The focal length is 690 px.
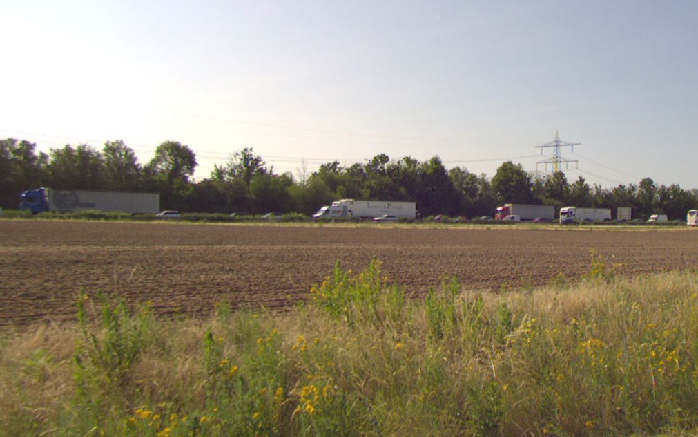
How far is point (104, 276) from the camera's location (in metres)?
13.2

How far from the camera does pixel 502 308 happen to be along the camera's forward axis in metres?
7.88

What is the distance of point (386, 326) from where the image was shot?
7.00 meters

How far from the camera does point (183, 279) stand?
12.6m

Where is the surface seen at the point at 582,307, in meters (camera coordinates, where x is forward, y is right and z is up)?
(8.20, 2.90, -1.06)

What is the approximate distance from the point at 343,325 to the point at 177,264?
9.67 m

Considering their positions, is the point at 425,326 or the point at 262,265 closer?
the point at 425,326

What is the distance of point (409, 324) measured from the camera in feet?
23.3

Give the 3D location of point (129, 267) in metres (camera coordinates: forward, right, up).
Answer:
(14.93, -4.40, -0.95)

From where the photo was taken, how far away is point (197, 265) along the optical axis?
15.4m

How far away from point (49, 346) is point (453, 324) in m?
3.50

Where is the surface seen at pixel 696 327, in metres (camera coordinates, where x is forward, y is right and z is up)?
(7.38, 4.00, -1.20)

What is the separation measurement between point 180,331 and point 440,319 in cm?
281

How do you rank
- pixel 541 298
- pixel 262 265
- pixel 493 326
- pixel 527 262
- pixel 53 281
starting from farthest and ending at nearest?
pixel 527 262 > pixel 262 265 > pixel 53 281 > pixel 541 298 > pixel 493 326

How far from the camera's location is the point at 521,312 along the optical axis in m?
7.91

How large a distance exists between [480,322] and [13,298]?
674 centimetres

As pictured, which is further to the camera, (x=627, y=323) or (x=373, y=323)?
(x=627, y=323)

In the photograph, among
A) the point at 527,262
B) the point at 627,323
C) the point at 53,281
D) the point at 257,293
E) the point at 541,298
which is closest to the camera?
the point at 627,323

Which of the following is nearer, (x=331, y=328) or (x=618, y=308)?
(x=331, y=328)

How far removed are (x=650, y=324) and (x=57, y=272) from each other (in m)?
10.8

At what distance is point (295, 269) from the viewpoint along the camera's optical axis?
1519 centimetres

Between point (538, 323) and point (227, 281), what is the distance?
6.96 m

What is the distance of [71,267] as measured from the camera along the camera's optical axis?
47.3ft
